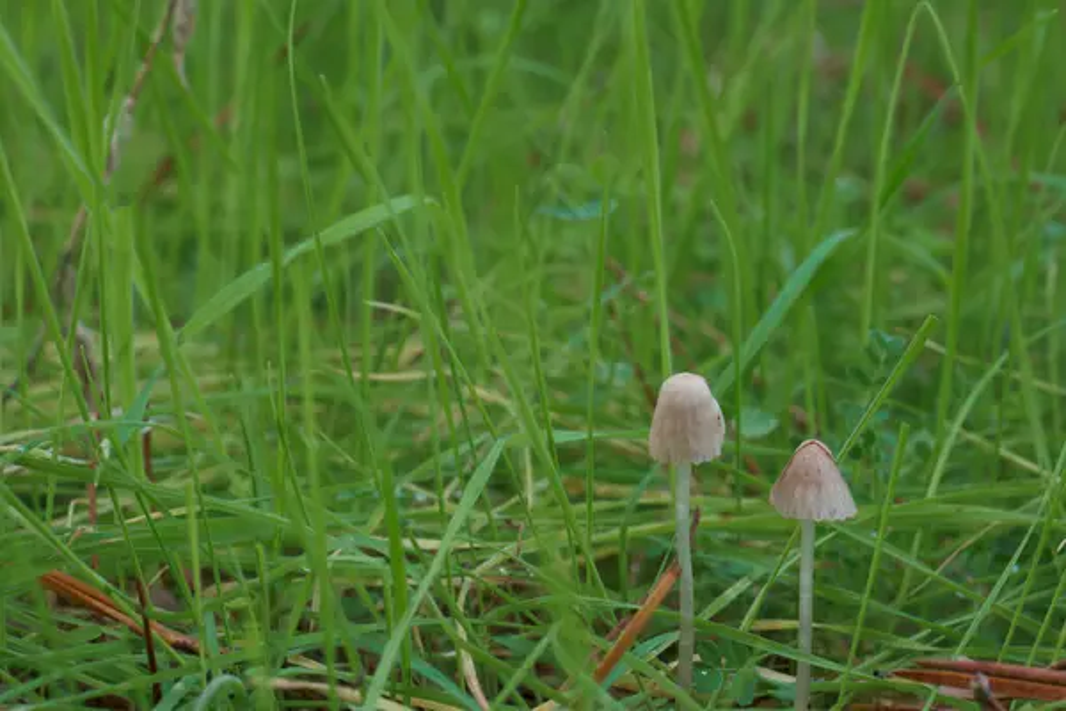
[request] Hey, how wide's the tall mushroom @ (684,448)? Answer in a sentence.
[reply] I'd estimate 1.4 cm.
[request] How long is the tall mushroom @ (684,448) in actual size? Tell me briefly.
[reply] 7.1 cm.
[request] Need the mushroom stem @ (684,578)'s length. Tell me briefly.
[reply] Probably 5.3 cm.
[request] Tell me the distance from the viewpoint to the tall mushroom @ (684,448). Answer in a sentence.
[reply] It's about 42.7 cm away.
